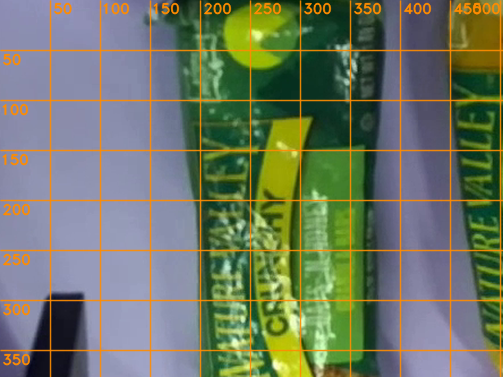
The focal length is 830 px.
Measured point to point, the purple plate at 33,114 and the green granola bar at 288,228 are 2.7 inches apart.
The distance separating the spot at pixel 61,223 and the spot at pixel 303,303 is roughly 2.6 inches.
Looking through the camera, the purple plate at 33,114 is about 7.8 inches away.
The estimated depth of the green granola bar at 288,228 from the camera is 7.1 inches.
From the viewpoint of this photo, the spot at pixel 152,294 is 8.5 inches away.
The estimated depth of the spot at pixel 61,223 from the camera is 8.2 inches.
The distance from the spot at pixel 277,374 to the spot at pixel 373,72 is 2.9 inches.
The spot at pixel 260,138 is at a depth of 6.8 inches.
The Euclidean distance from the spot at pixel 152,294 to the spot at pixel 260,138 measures 2.5 inches.
